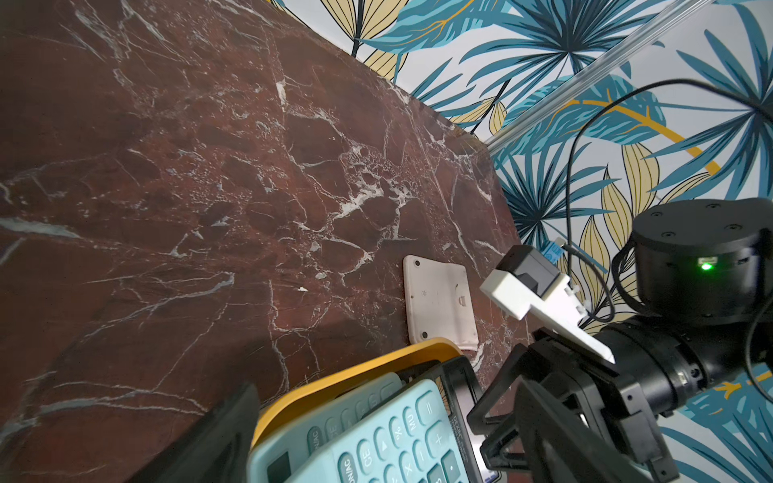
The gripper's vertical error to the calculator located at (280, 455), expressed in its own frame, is 3.7 inches down.
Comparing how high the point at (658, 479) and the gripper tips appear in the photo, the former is lower.
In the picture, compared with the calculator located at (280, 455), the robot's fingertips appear higher.
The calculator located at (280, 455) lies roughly 4.6 inches from the fingertips.
